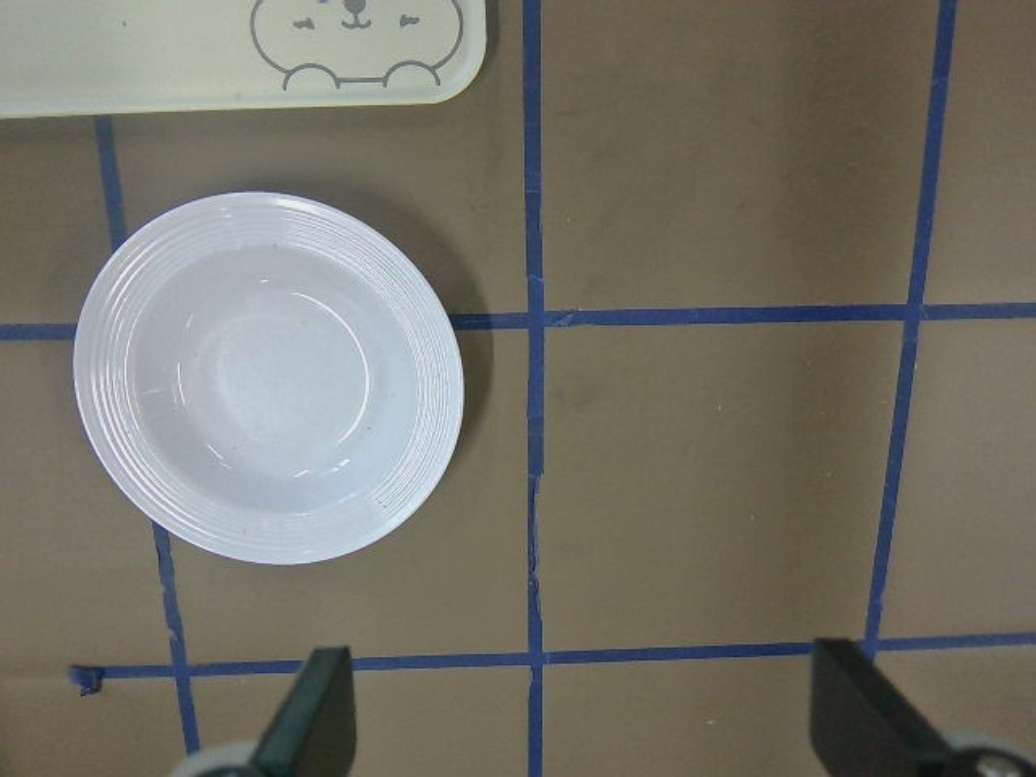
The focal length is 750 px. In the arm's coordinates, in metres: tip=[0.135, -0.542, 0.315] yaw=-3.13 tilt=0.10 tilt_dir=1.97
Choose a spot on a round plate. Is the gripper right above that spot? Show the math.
Round plate: pixel (271, 379)
Where the gripper would land: (522, 380)
Gap right in the image ≈ -0.154 m
Gap up in the image ≈ 0.007 m
Image right, in the arm's axes = (cos(yaw), sin(yaw)) = (cos(-3.13), sin(-3.13)) = (-1.000, -0.012)
Image up, in the arm's axes = (-sin(yaw), cos(yaw)) = (0.012, -1.000)
Move = gap right * image right + gap up * image up = -0.154 * (-1.000, -0.012) + 0.007 * (0.012, -1.000) = (0.154, -0.005) m
New position = tip + move = (0.135, -0.542) + (0.154, -0.005) = (0.289, -0.547) m
Distance to move = sqrt(0.154^2 + (-0.005)^2) = 0.154 m
Lined up (within 0.02 m)? 0.154 >= 0.02, so no
